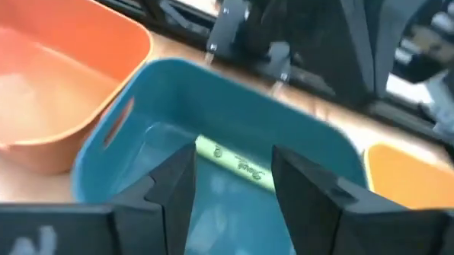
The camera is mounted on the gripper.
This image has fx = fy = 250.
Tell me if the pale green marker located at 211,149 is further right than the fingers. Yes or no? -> No
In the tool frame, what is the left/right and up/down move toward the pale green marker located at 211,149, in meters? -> Move 0.010 meters to the left and 0.061 meters down.
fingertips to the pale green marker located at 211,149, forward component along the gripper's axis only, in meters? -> Still 0.127 meters.
